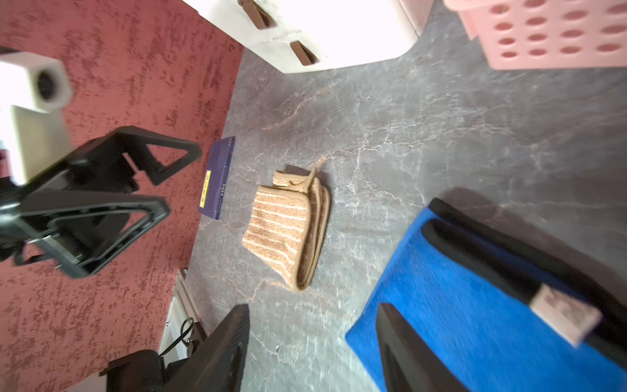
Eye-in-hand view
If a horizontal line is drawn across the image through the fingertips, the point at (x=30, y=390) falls below it.
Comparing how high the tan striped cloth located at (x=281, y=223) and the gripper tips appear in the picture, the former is higher.
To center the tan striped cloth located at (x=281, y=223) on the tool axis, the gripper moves 4.2 cm left and 8.8 cm down.
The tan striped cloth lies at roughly 31.2 cm from the camera.
